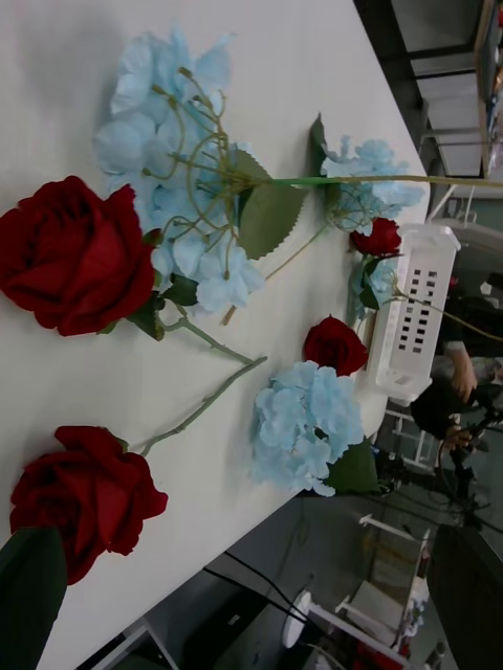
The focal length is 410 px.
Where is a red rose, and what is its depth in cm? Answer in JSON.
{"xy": [93, 496], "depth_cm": 24.5}
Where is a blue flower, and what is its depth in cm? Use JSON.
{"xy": [303, 420], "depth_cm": 49.5}
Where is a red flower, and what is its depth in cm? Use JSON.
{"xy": [329, 342], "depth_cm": 58.6}
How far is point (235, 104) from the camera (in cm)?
36.6
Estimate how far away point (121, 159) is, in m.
0.266
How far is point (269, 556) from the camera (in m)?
2.475
